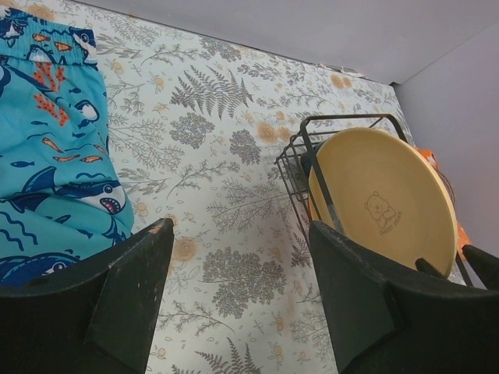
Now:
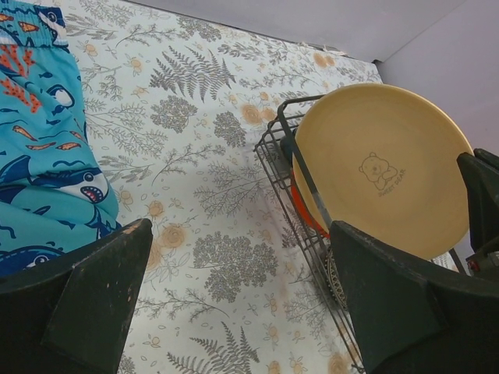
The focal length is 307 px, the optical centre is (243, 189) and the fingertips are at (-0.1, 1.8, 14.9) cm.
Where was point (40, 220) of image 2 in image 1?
[61, 229]
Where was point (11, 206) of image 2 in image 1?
[35, 214]
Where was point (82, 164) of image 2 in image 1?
[102, 177]
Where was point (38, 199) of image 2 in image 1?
[60, 208]
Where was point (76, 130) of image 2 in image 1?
[99, 143]
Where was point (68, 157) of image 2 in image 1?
[90, 169]
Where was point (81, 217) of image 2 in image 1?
[99, 227]
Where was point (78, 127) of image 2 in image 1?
[101, 140]
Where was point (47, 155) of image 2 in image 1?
[72, 167]
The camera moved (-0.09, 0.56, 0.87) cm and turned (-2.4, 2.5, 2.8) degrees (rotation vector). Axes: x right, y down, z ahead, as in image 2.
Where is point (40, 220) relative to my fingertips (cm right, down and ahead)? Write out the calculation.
In image 1: (61, 229)
Lens distortion: small
With the camera's turn undone = (61, 229) rotated by (2.4, -2.5, -2.8) degrees = (45, 226)
Disparity in y = 226 - 220 = 6 px, too small to triangulate
Estimated depth ≈ 24.7 cm
Right of the camera ≈ -16.5 cm
Down from the camera ≈ 2.5 cm
Offset = (right, down, depth) - fingertips = (-16.5, 2.5, 24.7) - (-0.1, 1.8, 14.9) = (-16.4, 0.7, 9.8) cm
If I closed now, would that point be between the fingertips? no
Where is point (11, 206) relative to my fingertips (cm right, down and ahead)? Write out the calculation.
In image 1: (35, 214)
Lens distortion: small
With the camera's turn undone = (35, 214) rotated by (2.4, -2.5, -2.8) degrees = (17, 212)
Disparity in x = 17 - 11 = 6 px, too small to triangulate
Estimated depth ≈ 23.6 cm
Right of the camera ≈ -18.1 cm
Down from the camera ≈ 1.3 cm
Offset = (right, down, depth) - fingertips = (-18.1, 1.3, 23.6) - (-0.1, 1.8, 14.9) = (-18.0, -0.5, 8.7) cm
If I closed now, would that point be between the fingertips? no
